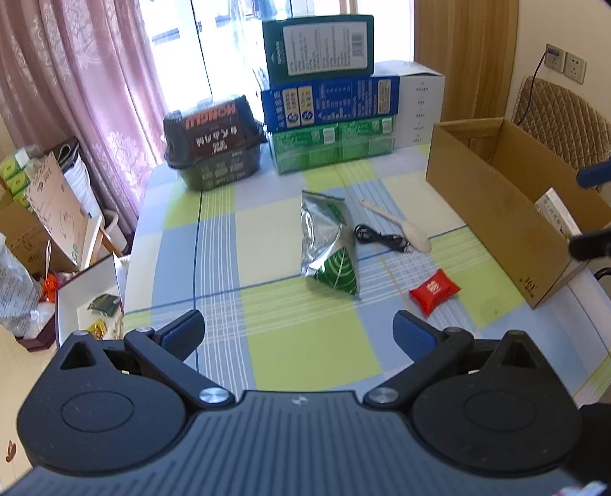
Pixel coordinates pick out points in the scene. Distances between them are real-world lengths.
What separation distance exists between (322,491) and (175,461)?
0.027m

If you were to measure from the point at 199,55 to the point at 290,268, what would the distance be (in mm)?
1379

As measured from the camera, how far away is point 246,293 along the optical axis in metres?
0.401

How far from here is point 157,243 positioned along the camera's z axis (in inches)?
18.81

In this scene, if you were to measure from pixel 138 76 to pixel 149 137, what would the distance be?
13.93 inches

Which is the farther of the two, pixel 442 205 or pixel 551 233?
pixel 442 205

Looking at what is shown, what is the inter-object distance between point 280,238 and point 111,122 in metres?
1.334

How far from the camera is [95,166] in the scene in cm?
123.1

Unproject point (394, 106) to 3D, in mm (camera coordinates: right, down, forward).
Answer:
(182, -287, 523)

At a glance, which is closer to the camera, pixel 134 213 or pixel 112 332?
pixel 112 332

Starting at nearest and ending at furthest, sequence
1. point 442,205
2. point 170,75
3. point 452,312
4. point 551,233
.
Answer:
point 551,233
point 452,312
point 442,205
point 170,75

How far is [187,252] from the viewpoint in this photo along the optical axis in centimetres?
45.8

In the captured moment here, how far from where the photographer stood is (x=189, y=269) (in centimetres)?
43.3

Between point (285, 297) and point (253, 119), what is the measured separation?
0.343 m

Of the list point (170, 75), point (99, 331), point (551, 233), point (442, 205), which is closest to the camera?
point (551, 233)

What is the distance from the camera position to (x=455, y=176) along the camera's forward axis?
43.7cm

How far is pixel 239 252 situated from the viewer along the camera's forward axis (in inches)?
17.81

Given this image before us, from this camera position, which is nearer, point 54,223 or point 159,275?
point 159,275

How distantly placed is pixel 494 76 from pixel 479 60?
0.110 metres

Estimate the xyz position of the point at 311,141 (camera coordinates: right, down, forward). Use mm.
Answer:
(11, -204, 534)

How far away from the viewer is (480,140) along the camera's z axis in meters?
0.489

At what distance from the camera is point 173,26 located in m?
1.020

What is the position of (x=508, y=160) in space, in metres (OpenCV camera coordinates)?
(0.441, -0.189, 0.498)
